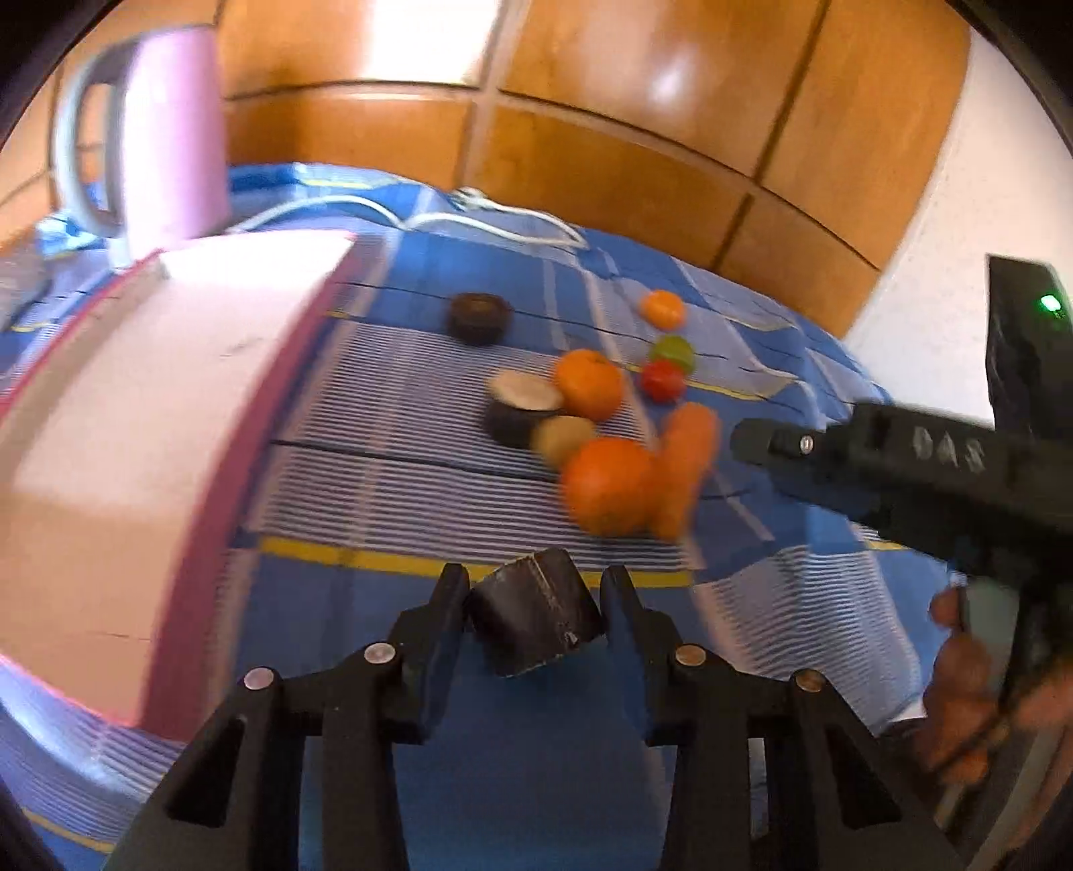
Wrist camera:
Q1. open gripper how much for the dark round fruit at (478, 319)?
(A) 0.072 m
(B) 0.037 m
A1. (B) 0.037 m

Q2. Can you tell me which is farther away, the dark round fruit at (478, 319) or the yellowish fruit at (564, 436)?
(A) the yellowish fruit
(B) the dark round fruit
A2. (B) the dark round fruit

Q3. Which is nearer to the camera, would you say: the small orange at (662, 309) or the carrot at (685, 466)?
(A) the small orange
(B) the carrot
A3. (B) the carrot

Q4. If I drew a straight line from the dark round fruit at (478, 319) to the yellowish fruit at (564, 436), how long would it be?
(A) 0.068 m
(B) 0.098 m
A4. (B) 0.098 m

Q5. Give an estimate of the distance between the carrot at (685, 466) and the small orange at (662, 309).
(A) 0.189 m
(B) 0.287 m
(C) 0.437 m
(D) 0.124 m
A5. (A) 0.189 m

